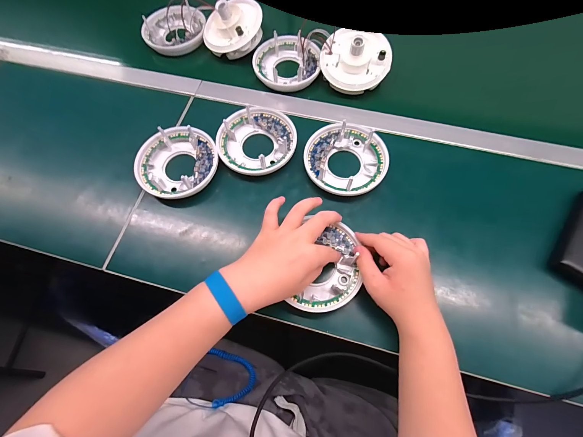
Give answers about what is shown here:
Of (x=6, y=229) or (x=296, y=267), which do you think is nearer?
(x=296, y=267)

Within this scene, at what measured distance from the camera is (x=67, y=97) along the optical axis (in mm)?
549

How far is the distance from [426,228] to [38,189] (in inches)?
25.00

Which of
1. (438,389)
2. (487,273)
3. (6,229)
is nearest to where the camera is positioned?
(438,389)

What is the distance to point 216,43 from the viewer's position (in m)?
0.560

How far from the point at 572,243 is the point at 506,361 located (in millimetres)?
189

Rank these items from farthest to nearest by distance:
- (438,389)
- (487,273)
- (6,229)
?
(6,229), (487,273), (438,389)

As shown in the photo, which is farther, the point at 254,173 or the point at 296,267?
the point at 254,173

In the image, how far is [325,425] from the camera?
0.455 m

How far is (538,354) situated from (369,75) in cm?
48.5

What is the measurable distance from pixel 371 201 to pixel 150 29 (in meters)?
0.558

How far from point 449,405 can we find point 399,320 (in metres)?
0.092

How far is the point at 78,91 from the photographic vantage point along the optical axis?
549 mm

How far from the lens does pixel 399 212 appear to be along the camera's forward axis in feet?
1.448

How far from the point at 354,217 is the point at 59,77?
0.629 metres

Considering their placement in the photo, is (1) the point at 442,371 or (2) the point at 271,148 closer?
(1) the point at 442,371

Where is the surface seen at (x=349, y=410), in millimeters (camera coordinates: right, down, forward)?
(97, 320, 474)

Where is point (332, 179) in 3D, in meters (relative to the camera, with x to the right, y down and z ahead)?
(0.065, -0.063, 0.457)

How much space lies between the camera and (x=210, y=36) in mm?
565

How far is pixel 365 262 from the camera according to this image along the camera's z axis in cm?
36.2

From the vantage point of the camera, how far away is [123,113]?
1.723ft

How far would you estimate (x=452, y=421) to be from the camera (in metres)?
0.289

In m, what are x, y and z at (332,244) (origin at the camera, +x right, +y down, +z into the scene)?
(0.059, 0.038, 0.407)
